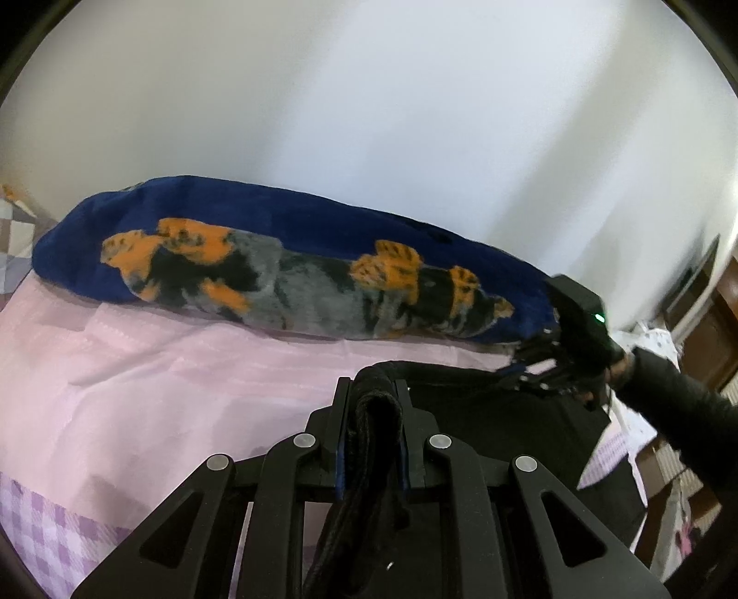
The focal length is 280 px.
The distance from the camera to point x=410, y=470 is 6.6 cm.
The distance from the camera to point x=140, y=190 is 17.6 cm.
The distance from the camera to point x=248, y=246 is 20.6 cm.
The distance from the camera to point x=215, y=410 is 17.2 cm.
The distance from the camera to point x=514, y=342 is 40.0 cm.
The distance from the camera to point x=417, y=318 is 29.8 cm.
